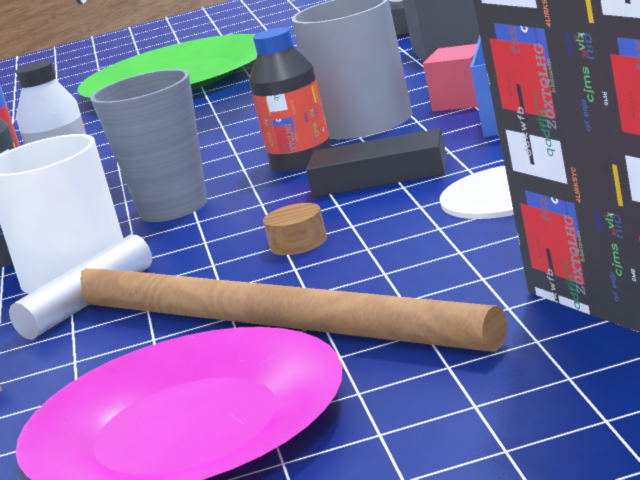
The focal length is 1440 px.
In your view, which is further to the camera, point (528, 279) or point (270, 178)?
point (270, 178)

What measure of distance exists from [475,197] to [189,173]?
23.6 centimetres

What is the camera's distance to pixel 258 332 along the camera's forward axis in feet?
2.722

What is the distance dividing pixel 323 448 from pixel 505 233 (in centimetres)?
26.5

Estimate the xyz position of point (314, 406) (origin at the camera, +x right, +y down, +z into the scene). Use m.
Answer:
(-0.003, 0.085, 0.729)

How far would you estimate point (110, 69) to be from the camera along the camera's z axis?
1.599 metres

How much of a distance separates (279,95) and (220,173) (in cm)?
9.8

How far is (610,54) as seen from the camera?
0.693m

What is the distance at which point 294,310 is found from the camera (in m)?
0.842

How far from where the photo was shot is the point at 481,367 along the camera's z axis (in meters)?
0.760

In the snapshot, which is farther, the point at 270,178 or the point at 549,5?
the point at 270,178

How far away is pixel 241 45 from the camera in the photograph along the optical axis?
1579 millimetres

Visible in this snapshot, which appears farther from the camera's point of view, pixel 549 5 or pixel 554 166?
pixel 554 166

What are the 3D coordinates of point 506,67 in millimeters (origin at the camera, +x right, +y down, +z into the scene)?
(100, -93, 770)

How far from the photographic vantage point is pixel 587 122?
0.727 metres

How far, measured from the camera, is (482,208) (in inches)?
38.09

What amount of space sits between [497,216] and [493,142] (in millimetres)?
162
